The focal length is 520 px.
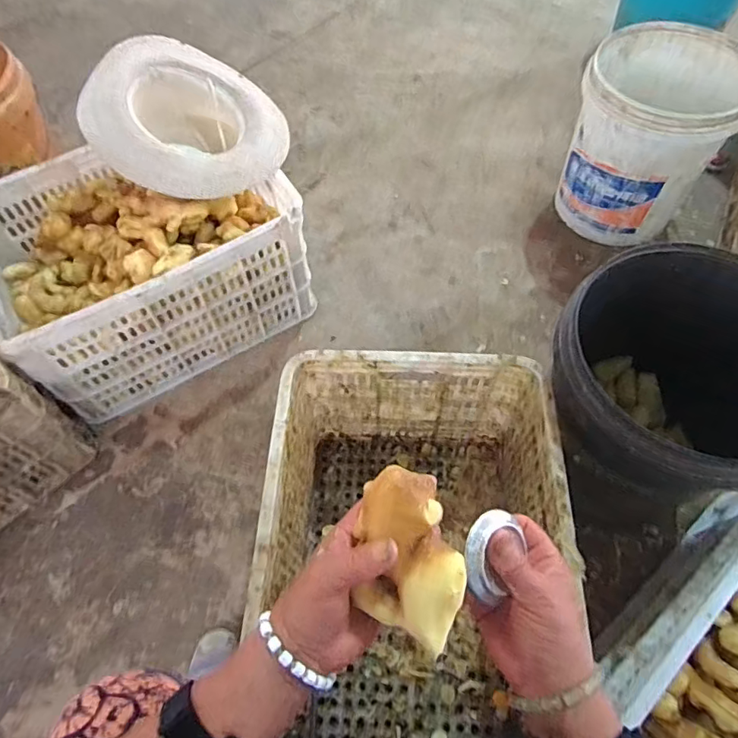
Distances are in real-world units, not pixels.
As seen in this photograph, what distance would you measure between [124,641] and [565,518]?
2.215 ft

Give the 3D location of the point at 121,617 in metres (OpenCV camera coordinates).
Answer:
(-0.385, 0.388, 0.804)

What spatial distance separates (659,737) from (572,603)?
39.7 centimetres

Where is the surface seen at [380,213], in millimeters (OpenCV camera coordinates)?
(26, -366, 1214)

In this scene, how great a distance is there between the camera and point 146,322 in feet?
2.75

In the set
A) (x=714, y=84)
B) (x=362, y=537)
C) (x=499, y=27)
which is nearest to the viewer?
(x=362, y=537)

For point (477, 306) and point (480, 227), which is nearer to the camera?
point (477, 306)

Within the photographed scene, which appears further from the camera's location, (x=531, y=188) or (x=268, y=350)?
(x=531, y=188)

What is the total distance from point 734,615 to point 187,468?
2.720 ft

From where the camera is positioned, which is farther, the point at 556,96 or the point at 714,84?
the point at 556,96

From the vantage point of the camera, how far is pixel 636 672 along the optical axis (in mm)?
591

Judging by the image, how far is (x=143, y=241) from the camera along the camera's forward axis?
2.844 ft

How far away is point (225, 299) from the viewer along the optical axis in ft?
2.94

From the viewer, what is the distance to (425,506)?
1.133 feet

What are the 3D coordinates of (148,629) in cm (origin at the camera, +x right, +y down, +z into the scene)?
(-34.0, 40.1, 79.4)

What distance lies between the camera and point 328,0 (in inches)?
65.35

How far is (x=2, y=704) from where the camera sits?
743 millimetres

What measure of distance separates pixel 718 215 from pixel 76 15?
197.9 cm

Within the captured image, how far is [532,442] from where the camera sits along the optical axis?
27.44 inches

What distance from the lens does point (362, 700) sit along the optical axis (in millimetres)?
736

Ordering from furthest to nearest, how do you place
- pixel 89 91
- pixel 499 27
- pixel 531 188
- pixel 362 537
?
pixel 499 27, pixel 531 188, pixel 89 91, pixel 362 537

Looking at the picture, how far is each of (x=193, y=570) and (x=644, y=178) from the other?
1.06 metres

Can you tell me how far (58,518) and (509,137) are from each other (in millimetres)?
1304
